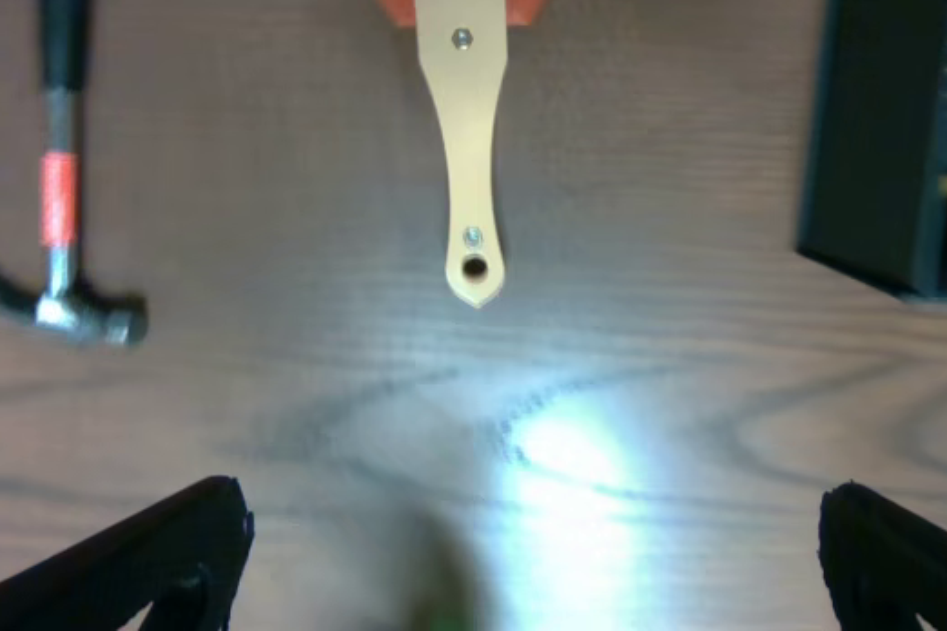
[request] A tight bounding box around the wooden handle near 465,77 must grow to also include the hammer near 66,310. Which side edge has to be pushed outward, the left or right one? Return JSON.
[reply] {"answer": "left"}
[request] If the image were flipped vertically, which would be further left, the hammer near 66,310 or the wooden handle near 465,77? Return JSON.
[reply] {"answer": "the hammer"}
[request] When handing tools across in bottom-to-top image order, which of the wooden handle near 465,77 or the hammer near 66,310 passes over last? Return JSON.
[reply] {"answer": "the wooden handle"}
